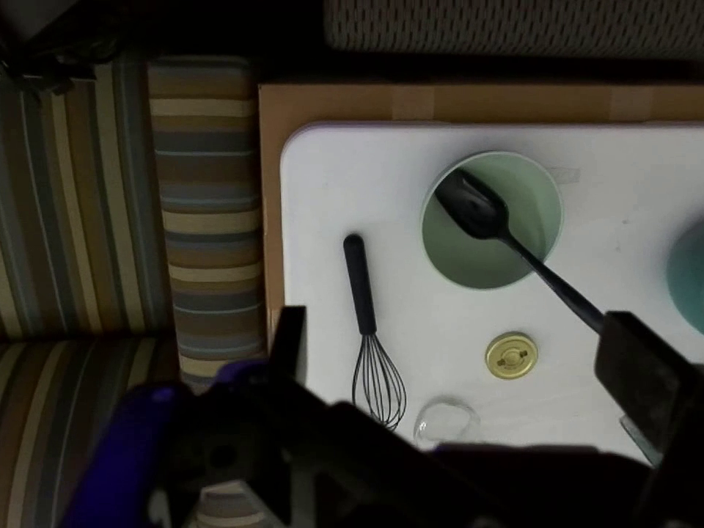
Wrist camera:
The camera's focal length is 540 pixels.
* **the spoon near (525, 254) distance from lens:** 57.3 centimetres
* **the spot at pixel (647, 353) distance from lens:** 13.4 centimetres
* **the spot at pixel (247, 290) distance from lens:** 71.8 centimetres
